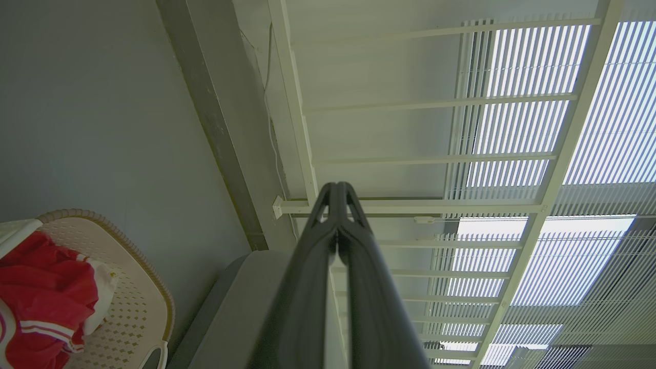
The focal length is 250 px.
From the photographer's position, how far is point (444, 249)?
110.5 centimetres

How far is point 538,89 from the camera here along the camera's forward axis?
738 millimetres

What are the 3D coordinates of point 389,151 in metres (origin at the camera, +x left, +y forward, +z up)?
(-0.271, 1.070, 0.106)

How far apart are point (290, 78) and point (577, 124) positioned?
2.764 feet

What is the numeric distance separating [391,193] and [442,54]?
0.585 m

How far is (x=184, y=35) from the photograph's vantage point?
1.918 ft

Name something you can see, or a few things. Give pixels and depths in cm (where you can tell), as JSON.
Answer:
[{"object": "red garment", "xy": [41, 287]}, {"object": "basket", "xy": [139, 302], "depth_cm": 41.2}]

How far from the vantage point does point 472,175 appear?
36.77 inches

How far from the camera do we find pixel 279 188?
3.541 ft

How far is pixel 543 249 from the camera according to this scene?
1.120m

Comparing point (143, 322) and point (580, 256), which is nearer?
point (143, 322)

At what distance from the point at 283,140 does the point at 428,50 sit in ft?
2.110

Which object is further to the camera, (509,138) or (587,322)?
(587,322)

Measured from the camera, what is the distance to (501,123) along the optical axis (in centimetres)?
79.1

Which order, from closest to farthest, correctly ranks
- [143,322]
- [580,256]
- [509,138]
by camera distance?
1. [143,322]
2. [509,138]
3. [580,256]

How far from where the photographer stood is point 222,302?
609mm

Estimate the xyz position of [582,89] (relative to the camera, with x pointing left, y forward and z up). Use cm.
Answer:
(-69.6, 64.2, 23.4)

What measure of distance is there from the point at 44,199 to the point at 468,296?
1.535 metres
